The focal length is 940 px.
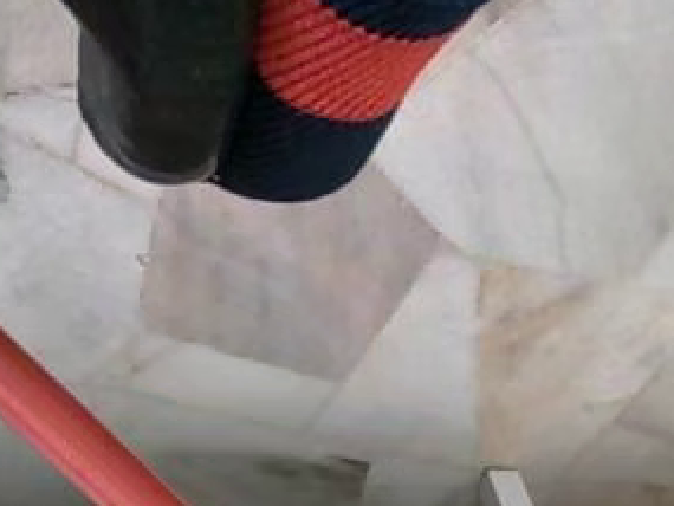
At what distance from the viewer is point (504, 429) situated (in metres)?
1.05

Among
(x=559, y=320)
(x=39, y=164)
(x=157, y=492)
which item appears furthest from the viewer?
(x=559, y=320)

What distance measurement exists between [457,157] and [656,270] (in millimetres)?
253

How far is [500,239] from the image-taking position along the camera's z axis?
2.971 ft

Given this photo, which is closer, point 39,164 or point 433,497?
point 39,164

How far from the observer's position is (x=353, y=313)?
92.1 cm

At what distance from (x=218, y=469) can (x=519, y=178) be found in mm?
434

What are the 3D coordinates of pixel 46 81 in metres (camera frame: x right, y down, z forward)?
(-0.234, -0.138, 0.733)

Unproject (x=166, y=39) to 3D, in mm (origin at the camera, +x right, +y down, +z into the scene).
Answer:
(-12, -16, 68)

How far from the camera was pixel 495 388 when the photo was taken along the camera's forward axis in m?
1.01

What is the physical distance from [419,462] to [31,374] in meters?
0.95

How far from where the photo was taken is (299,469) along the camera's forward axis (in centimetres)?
102.9

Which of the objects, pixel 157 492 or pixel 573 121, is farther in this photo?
pixel 573 121

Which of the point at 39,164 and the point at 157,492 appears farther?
the point at 39,164

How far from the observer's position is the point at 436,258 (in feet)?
2.97

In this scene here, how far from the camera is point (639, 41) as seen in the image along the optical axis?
0.82m

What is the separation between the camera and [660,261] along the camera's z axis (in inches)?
37.67

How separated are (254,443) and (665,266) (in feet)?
1.46

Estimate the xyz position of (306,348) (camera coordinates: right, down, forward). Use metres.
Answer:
(-0.032, 0.092, 0.936)

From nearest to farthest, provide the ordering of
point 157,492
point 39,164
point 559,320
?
point 157,492
point 39,164
point 559,320

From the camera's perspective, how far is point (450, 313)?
3.095 feet

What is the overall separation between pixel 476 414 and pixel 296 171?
3.173 ft

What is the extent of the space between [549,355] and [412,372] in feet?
0.46
